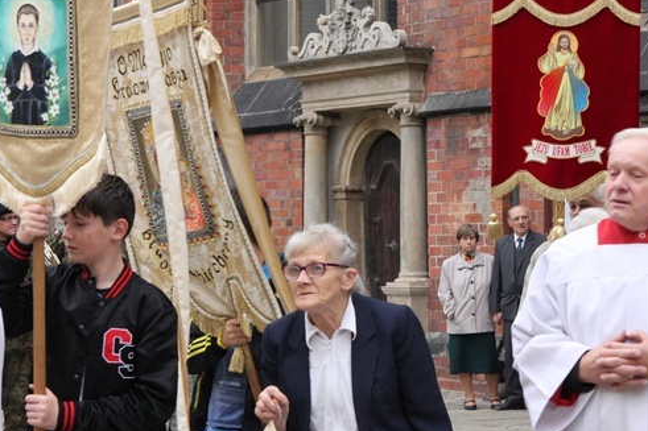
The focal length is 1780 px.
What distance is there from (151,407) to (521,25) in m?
4.72

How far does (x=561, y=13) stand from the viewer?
953 centimetres

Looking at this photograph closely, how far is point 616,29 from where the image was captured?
967cm

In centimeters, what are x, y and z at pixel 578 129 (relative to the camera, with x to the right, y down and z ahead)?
(136, -46, 951)

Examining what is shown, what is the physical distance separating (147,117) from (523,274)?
8352 millimetres

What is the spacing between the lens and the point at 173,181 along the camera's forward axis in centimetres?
595

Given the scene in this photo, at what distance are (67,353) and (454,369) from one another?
10.0m

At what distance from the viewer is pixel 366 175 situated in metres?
17.8

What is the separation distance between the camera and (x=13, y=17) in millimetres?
6012

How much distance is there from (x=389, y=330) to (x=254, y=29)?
1437 centimetres

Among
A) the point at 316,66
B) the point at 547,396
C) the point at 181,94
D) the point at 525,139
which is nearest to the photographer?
the point at 547,396

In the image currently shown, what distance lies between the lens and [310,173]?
17.9m

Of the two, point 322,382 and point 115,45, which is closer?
point 322,382

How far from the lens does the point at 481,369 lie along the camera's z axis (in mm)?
15242

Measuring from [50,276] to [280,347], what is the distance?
2.66 feet

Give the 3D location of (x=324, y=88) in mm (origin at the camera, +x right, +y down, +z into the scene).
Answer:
(0, -1259, 17700)

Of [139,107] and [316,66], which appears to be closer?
[139,107]

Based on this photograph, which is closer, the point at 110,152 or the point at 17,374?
the point at 110,152

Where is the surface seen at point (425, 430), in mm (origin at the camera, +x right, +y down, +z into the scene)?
(309, 655, 5443)

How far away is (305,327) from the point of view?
558cm

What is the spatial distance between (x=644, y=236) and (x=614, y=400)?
0.51 meters

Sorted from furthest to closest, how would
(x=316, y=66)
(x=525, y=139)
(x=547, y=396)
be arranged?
(x=316, y=66) → (x=525, y=139) → (x=547, y=396)

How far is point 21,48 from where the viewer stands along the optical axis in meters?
6.02
